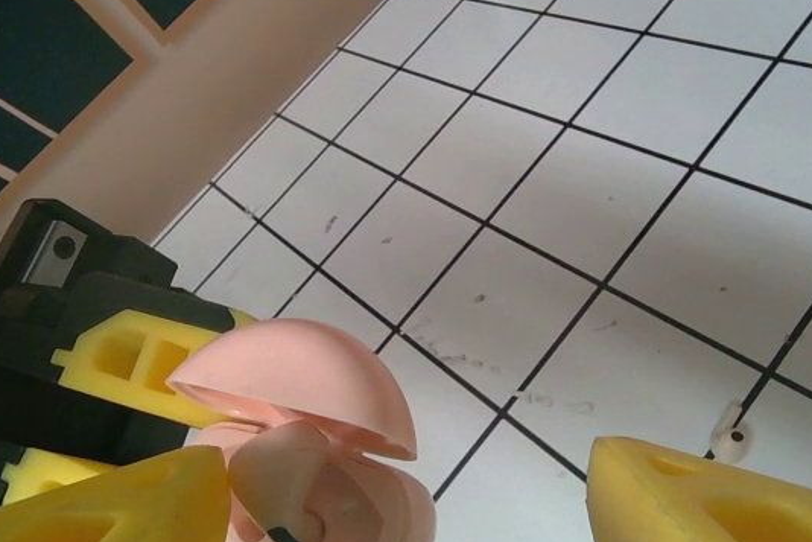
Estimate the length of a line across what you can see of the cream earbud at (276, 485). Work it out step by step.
Actual span ~ 1.8 cm
Edges: (273, 541), (280, 426)
Span in pixels = sqrt((280 - 273)**2 + (541 - 426)**2) = 115 px
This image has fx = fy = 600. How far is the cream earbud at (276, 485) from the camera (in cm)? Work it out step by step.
Distance from the camera = focal length * actual span / span in pixels = 600 * 1.8 / 115 = 9.4 cm
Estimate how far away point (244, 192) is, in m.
0.589
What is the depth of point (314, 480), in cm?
9.8
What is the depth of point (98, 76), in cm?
58.7
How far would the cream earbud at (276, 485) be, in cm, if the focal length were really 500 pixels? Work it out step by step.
Distance from the camera = focal length * actual span / span in pixels = 500 * 1.8 / 115 = 7.8 cm
